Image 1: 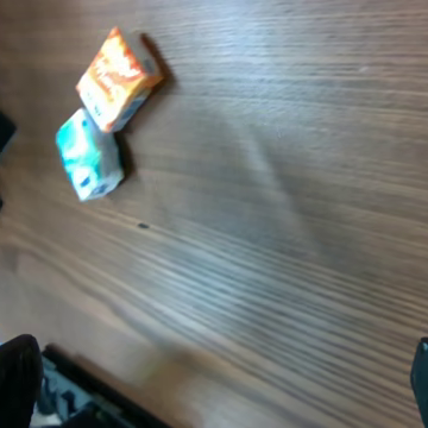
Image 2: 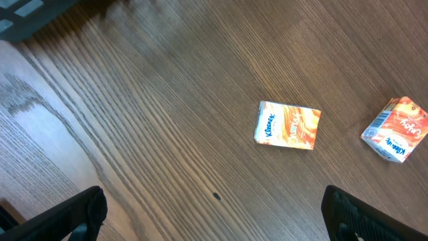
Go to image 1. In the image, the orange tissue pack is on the left.
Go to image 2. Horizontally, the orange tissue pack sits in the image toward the right.
